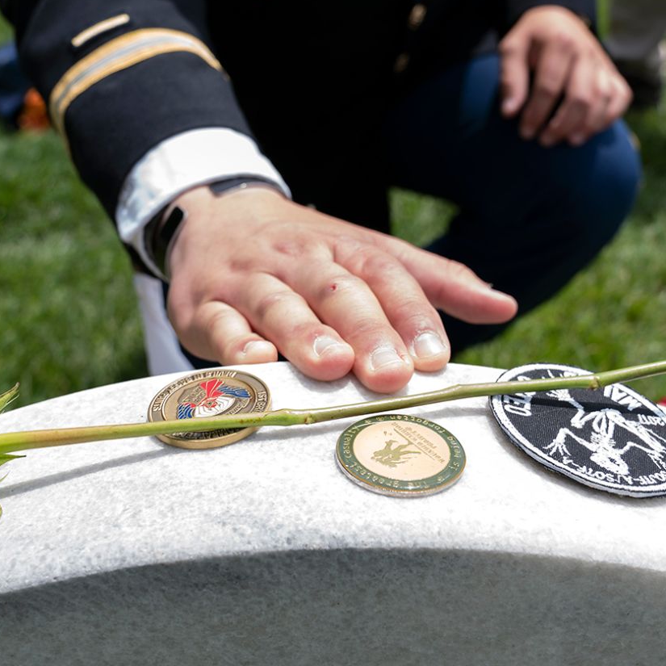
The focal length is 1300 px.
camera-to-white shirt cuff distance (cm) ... 60.2
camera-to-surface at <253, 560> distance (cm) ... 44.7
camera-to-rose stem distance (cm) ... 47.7
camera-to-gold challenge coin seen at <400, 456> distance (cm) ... 47.7
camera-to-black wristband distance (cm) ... 59.5
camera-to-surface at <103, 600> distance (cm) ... 45.0
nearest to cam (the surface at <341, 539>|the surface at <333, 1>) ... surface at <341, 539>
